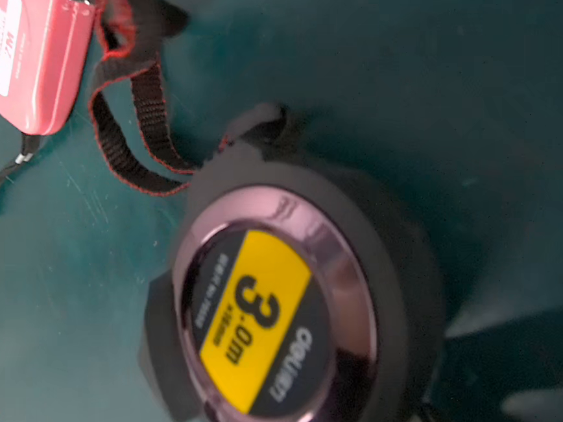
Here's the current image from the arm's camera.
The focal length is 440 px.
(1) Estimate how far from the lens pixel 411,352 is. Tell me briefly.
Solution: Close to 86 mm.
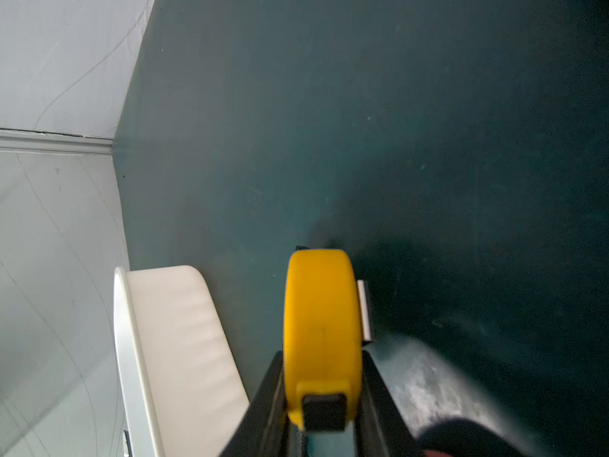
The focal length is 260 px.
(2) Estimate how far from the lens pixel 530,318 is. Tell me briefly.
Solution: Close to 74 mm.
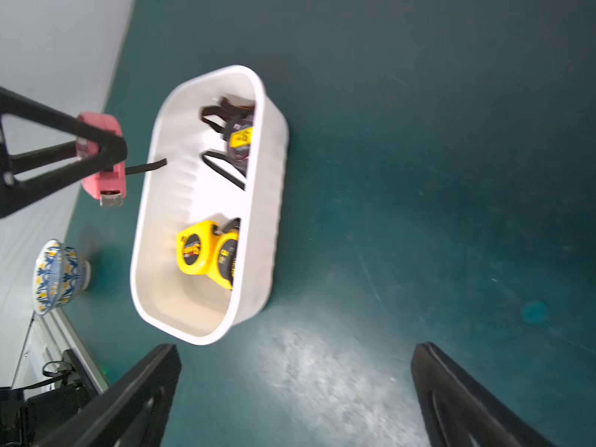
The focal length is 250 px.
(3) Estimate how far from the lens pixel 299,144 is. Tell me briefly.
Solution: Close to 278 mm.
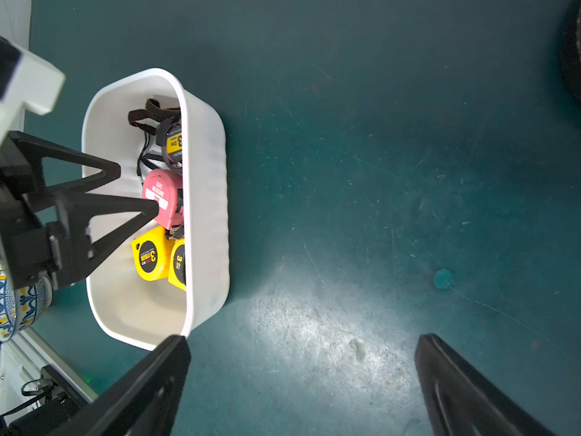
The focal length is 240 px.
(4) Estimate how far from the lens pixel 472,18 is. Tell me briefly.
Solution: Close to 177 mm.
